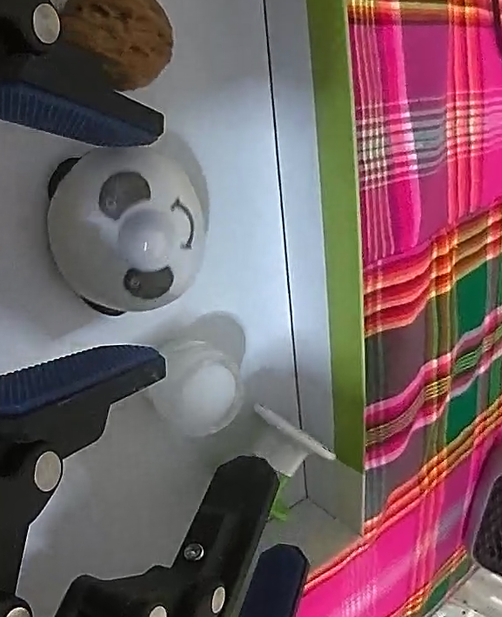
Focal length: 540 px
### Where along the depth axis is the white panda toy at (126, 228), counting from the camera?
It's about 12.6 cm away.

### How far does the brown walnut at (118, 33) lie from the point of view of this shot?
Depth: 10.7 cm.

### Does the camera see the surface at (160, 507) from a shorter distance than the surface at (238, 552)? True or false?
false

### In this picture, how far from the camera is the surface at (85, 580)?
Its depth is about 9.4 cm.

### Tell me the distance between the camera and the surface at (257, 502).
That's 14.0 cm.

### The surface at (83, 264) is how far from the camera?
Maybe 12.9 cm.

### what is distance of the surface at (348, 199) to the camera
Roughly 15.0 cm.

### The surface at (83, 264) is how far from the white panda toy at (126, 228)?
Looks like 1.5 cm.

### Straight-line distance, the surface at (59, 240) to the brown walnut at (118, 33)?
roughly 5.1 cm

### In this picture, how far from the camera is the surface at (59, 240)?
I'd say 12.5 cm.

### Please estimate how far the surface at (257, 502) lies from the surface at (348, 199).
~8.9 cm

